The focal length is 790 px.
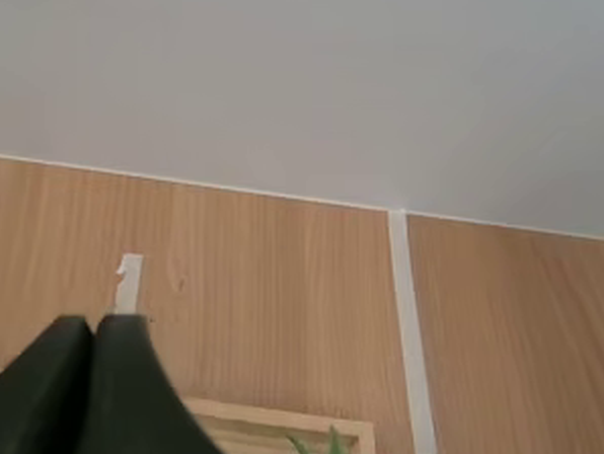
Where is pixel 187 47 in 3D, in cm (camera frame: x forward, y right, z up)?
(39.9, -6.0, 9.3)

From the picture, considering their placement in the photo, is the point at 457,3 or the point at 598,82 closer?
the point at 457,3

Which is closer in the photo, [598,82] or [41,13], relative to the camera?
[41,13]

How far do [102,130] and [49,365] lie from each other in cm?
37.8

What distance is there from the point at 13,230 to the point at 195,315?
11.9 centimetres

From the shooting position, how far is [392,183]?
1.640ft

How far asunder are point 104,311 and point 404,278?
18.1 centimetres

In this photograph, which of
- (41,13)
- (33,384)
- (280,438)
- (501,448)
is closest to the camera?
(33,384)

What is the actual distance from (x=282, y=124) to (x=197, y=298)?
0.364 feet

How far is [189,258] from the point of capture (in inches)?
18.36

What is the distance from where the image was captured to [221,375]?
0.429 m

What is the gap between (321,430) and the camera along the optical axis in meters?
0.401

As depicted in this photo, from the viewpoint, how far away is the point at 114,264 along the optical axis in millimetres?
451

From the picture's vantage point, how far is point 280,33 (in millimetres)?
391

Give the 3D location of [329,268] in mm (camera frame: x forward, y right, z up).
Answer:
(485, 15, -24)

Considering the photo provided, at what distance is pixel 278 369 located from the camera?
439 millimetres

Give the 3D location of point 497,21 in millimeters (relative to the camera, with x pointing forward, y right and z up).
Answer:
(388, 94, 100)

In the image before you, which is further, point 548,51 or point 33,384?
point 548,51

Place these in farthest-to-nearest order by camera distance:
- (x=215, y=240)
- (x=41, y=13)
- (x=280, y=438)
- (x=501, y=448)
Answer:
(x=215, y=240) > (x=501, y=448) > (x=280, y=438) > (x=41, y=13)

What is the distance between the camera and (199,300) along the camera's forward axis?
451 mm

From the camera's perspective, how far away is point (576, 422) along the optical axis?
1.529 feet

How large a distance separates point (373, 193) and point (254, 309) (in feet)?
0.366

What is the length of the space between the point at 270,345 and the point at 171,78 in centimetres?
15.7
